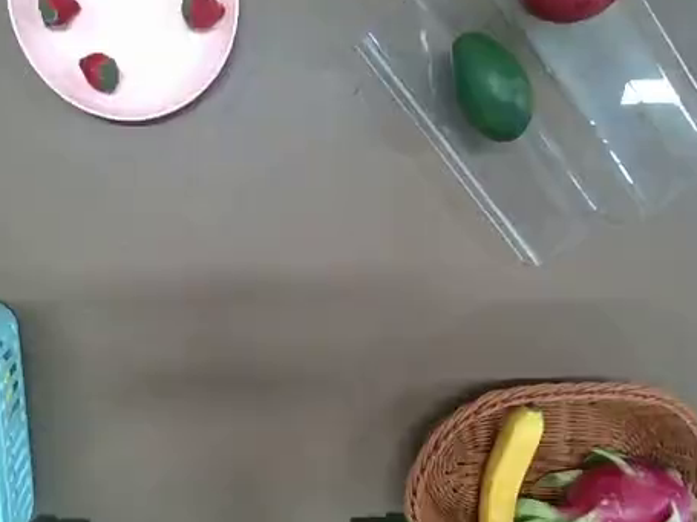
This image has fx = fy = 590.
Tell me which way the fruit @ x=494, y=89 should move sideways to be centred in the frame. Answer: Left.
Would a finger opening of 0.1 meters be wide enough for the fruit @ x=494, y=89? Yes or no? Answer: Yes.
